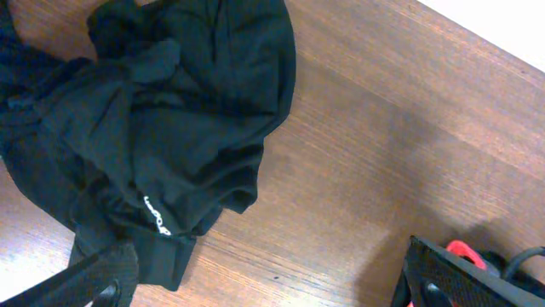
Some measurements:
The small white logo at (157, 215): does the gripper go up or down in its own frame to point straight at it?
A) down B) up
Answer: A
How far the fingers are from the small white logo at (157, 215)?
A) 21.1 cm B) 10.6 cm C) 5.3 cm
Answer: A
